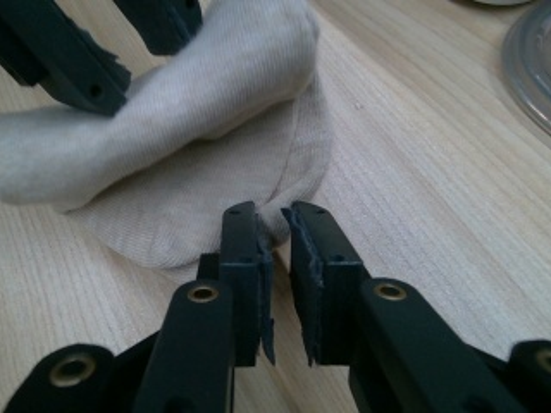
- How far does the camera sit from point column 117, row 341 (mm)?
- 107mm
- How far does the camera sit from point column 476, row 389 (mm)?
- 48mm
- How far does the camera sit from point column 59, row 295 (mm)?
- 112mm
